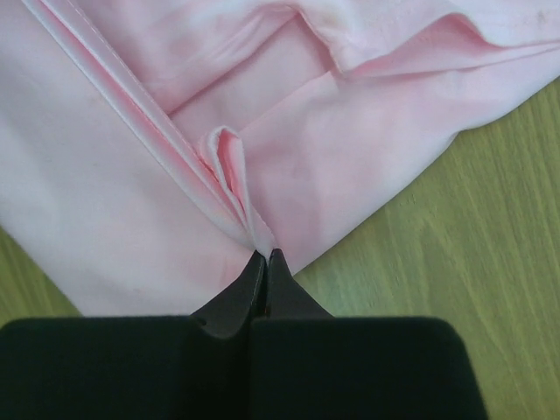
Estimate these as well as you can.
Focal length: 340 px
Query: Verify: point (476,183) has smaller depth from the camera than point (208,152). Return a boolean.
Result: false
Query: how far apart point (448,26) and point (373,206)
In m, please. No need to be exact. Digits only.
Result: 0.10
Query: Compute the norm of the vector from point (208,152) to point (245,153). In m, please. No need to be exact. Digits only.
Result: 0.03
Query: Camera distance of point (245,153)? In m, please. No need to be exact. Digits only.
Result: 0.18
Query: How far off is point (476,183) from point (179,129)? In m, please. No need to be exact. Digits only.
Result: 0.17
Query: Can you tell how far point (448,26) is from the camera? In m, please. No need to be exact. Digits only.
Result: 0.17
